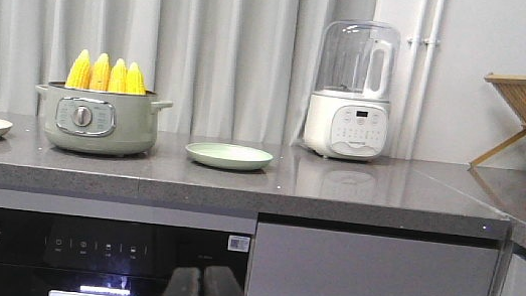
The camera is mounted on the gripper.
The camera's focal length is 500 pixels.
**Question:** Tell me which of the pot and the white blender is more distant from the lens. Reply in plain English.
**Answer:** Probably the white blender.

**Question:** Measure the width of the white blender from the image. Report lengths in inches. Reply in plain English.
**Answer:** 8.2 inches or so.

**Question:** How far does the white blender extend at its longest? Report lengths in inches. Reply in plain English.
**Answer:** Around 14.0 inches long.

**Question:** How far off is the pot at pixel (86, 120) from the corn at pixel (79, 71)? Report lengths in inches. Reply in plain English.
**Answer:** It's about 7.5 inches.

